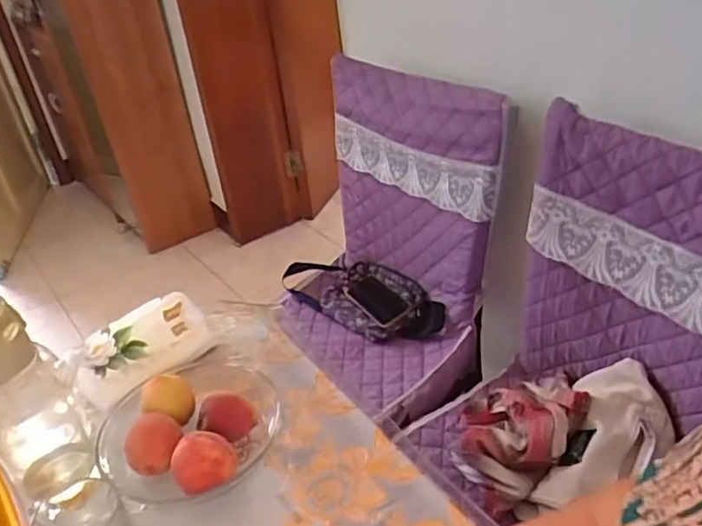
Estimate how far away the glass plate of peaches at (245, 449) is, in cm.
66.2
